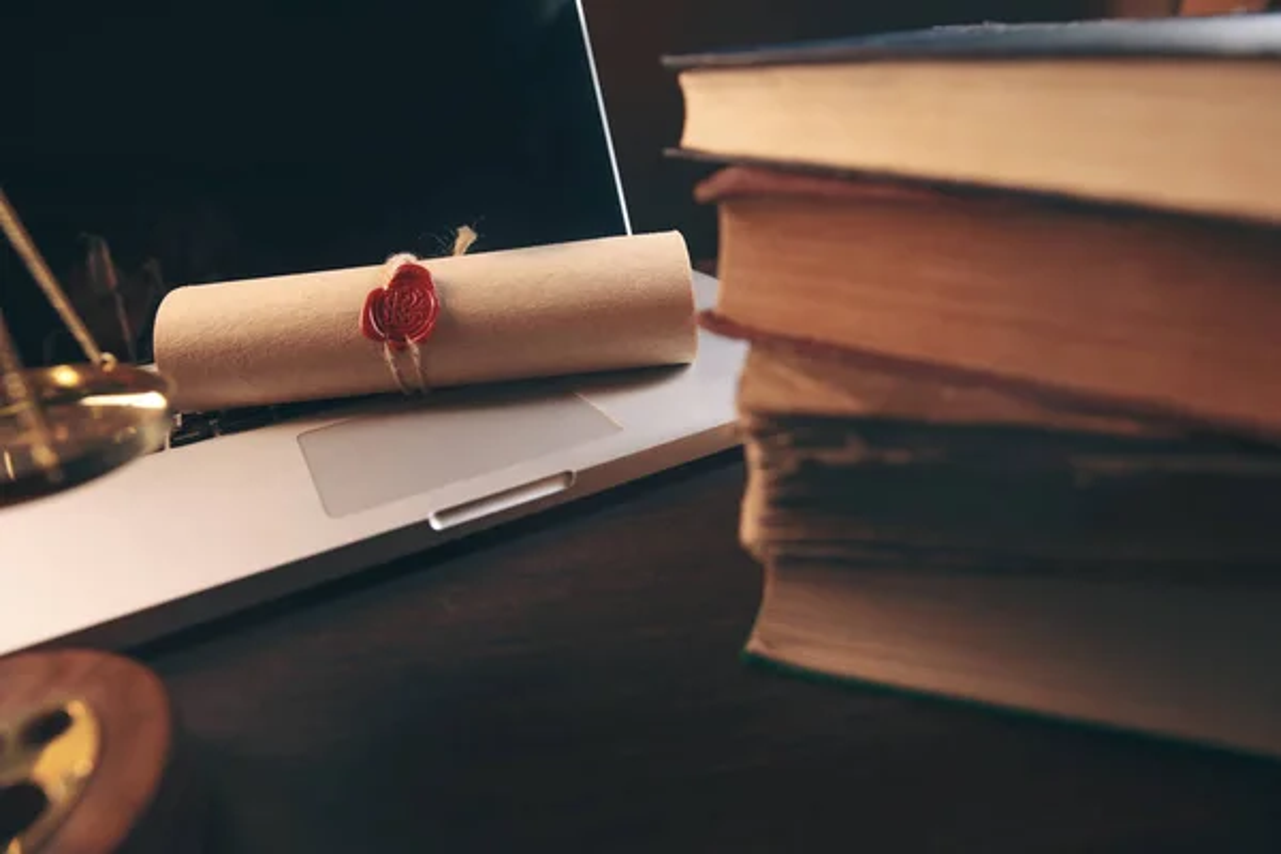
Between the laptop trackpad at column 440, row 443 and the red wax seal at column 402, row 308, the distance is 52 mm.
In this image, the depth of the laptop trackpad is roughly 442 mm.
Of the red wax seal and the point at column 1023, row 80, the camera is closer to the point at column 1023, row 80.
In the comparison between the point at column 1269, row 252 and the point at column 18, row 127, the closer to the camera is the point at column 1269, row 252.
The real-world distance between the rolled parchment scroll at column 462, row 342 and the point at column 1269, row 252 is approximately 264 mm.
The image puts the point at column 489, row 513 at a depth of 402 mm.
